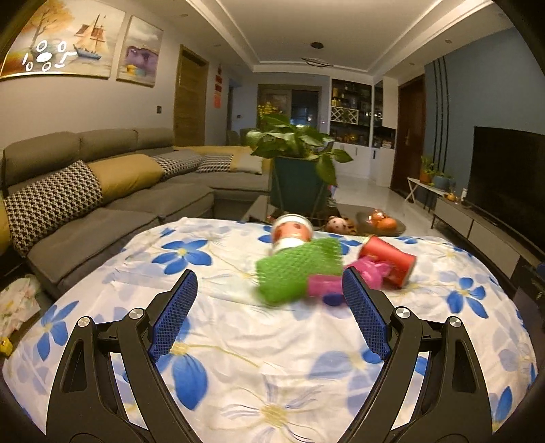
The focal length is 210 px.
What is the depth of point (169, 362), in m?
0.135
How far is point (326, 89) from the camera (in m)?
4.129
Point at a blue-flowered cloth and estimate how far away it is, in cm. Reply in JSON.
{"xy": [252, 372], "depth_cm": 14.6}
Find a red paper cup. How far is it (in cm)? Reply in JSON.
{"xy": [375, 248], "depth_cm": 28.1}
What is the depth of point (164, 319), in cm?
7.0
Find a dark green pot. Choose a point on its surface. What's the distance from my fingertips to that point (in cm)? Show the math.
Where the fingertips would meet: pixel (270, 272), depth ≈ 13.1 cm
Dark green pot: pixel (298, 189), depth ≈ 55.0 cm
Forward = object depth - fingertip depth = 55.0 - 13.1 = 41.9 cm
Right of the fingertips ≈ 7.4 cm
Down from the fingertips ≈ -11.0 cm
Straight-line distance = √(forward² + right² + down²) = √(41.9² + 7.4² + (-11.0)²) = 43.9 cm
